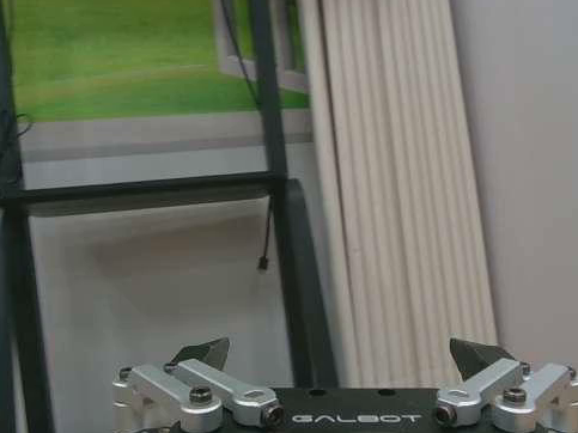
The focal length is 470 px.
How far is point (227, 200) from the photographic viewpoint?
1.03 m

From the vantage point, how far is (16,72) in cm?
103.4

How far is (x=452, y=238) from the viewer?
1.04m

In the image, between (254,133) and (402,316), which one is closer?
(402,316)

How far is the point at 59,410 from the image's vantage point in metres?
1.01

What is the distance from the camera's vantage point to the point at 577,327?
852 mm

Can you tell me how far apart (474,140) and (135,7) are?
833 millimetres

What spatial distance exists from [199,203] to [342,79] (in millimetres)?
410

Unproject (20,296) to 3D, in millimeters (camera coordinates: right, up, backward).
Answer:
(-496, -149, -886)

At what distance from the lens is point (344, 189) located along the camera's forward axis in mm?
1010

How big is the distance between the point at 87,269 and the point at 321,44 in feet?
2.32

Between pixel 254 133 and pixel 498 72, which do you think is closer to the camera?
pixel 498 72

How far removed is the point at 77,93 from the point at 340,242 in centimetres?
65.8

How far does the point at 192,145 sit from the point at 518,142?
716 mm

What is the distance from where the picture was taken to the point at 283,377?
110.5 centimetres

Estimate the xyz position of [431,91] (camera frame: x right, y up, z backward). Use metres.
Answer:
(0.323, 0.284, -1.056)

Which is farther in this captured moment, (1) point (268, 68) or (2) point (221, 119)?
(2) point (221, 119)

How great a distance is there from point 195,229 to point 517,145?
2.385ft

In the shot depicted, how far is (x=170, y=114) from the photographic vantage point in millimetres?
1092

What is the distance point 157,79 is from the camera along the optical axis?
1091 mm

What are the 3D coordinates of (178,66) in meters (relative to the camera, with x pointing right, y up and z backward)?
(-0.250, 0.342, -1.101)

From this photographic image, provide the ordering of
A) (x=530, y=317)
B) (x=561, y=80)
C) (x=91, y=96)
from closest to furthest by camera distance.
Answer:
1. (x=561, y=80)
2. (x=530, y=317)
3. (x=91, y=96)

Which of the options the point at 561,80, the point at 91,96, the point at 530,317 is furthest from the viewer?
the point at 91,96
